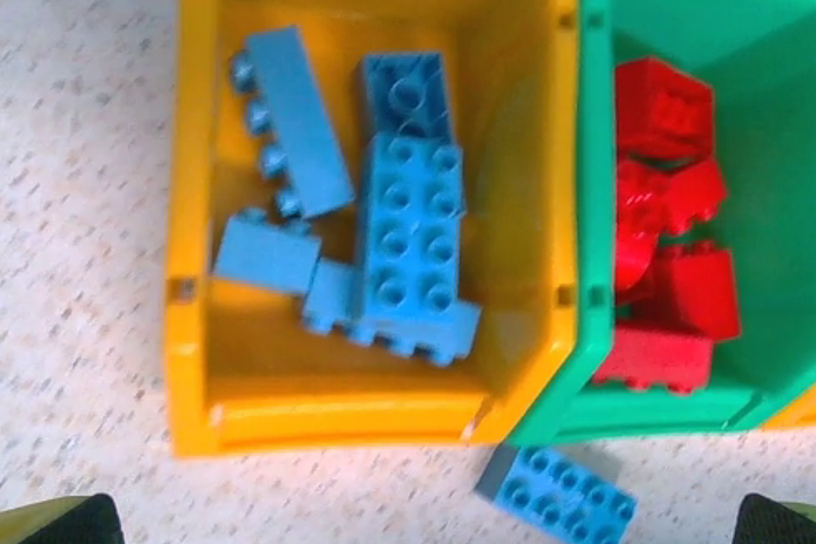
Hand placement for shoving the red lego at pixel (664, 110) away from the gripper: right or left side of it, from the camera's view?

left

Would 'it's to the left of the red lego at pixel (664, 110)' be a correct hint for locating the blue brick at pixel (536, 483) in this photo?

yes

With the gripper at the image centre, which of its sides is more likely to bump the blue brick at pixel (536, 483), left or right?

right

